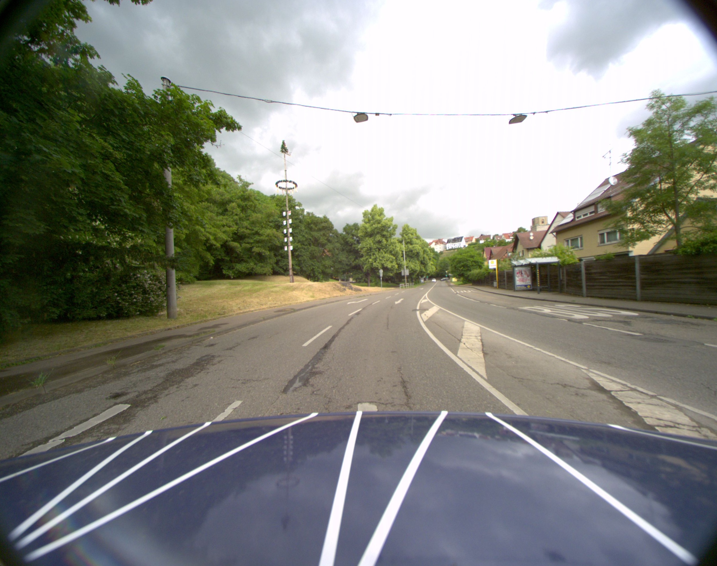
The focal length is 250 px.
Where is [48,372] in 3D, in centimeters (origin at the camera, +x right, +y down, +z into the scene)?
(-626, 175, 506)

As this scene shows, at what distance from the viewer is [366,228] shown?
45.2m

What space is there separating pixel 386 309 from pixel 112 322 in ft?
40.7

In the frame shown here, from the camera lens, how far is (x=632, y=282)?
1165 centimetres

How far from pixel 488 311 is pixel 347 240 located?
53662 millimetres

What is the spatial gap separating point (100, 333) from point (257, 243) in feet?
102

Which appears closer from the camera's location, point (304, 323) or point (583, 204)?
point (304, 323)

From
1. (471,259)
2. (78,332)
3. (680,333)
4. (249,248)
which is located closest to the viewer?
(680,333)

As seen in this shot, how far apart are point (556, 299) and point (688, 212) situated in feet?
21.0

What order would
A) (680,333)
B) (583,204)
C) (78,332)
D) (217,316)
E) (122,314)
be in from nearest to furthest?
(680,333) < (78,332) < (122,314) < (217,316) < (583,204)

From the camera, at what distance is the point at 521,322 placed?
31.2ft

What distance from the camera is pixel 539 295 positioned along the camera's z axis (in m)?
18.4

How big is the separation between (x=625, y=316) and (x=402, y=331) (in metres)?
8.47

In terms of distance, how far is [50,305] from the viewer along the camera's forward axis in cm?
621

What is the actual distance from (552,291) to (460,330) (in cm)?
1660

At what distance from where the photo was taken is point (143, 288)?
10.2m

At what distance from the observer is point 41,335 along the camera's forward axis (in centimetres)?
789

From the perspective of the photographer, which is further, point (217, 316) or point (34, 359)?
point (217, 316)

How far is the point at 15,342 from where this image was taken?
6456 millimetres

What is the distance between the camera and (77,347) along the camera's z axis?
6.72 metres

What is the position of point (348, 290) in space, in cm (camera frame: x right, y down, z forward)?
(-133, 62, 3022)

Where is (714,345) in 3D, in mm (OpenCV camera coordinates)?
(7938, 1333, 5644)

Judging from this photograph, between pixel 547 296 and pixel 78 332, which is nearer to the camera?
pixel 78 332
